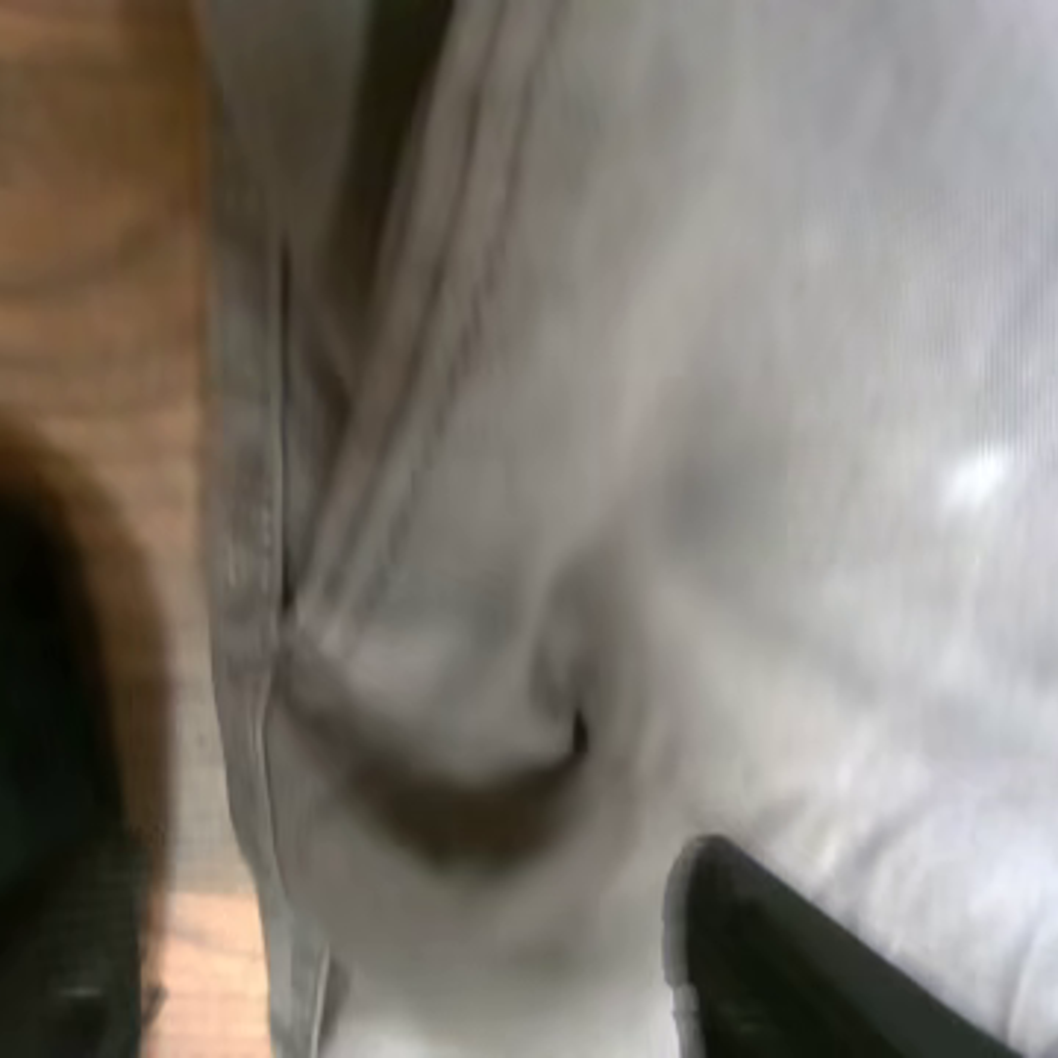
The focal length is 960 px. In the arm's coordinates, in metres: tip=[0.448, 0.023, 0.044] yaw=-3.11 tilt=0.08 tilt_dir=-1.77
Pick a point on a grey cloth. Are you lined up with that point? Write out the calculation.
Grey cloth: at (800, 542)
Where the gripper would land: (403, 657)
Error right in the image ≈ 0.055 m
Error up in the image ≈ 0.017 m
Image right, in the arm's axes = (cos(yaw), sin(yaw)) = (cos(-3.11), sin(-3.11)) = (-1.000, -0.032)
Image up, in the arm's axes = (-sin(yaw), cos(yaw)) = (0.032, -1.000)
Move = error right * image right + error up * image up = 0.055 * (-1.000, -0.032) + 0.017 * (0.032, -1.000) = (-0.054, -0.019) m
Goal = tip + move = (0.448, 0.023) + (-0.054, -0.019) = (0.394, 0.004) m
Distance to move = sqrt((-0.054)^2 + (-0.019)^2) = 0.057 m
Lined up (within 0.02 m)? 0.057 >= 0.02, so no
